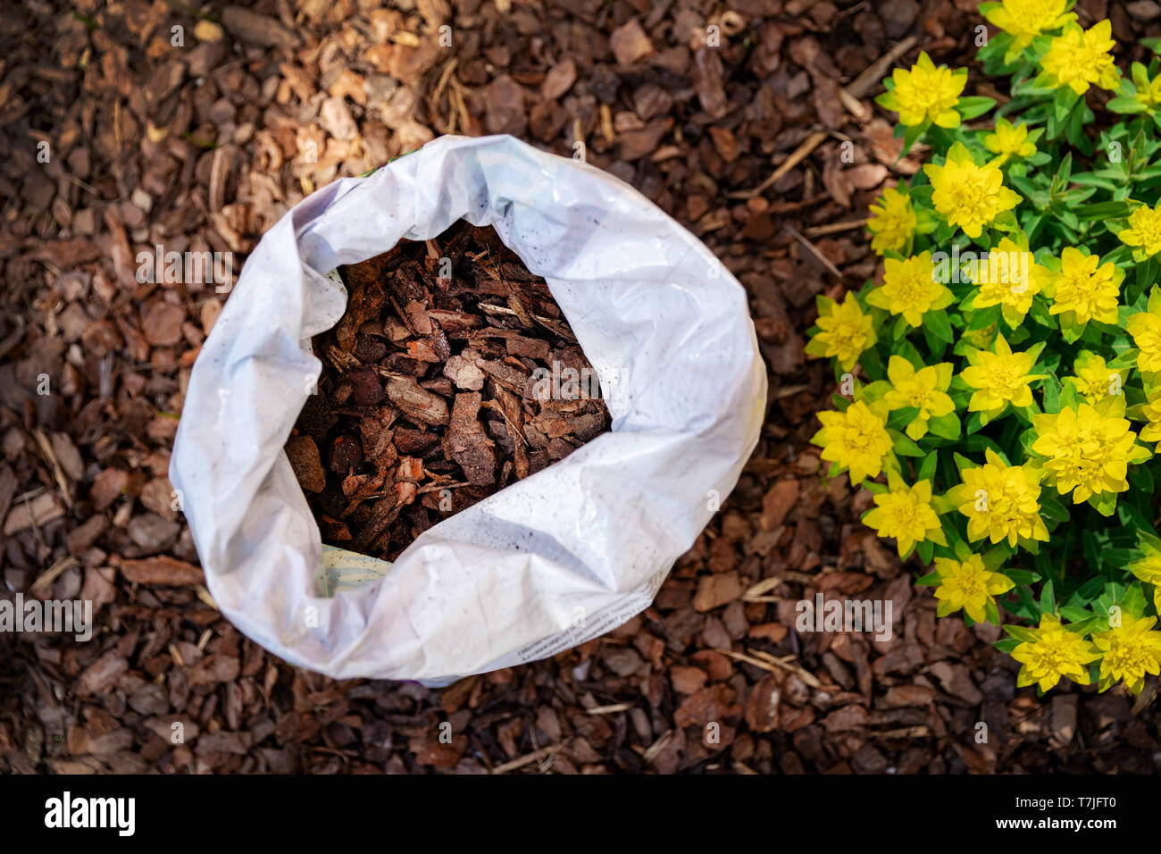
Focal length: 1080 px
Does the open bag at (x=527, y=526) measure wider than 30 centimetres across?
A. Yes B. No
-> A
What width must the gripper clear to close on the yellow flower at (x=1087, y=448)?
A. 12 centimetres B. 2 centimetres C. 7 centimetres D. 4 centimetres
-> C
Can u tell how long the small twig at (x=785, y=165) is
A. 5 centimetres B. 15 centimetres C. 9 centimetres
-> C
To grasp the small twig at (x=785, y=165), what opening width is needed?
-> 1 centimetre
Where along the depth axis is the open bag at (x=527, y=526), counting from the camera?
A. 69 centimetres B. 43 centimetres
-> A
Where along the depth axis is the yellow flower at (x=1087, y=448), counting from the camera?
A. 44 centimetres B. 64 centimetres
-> B
